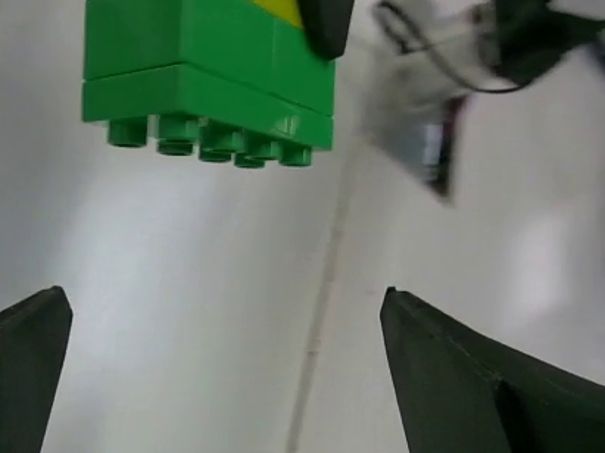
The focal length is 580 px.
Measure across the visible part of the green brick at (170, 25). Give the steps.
Actual size ≈ 4.4 cm
Endpoints: (85, 21), (275, 32)
Size in pixels = √((275 - 85)² + (32 - 21)²) = 190 px
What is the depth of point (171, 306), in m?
0.336
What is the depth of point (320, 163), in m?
0.438
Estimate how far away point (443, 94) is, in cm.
50.3
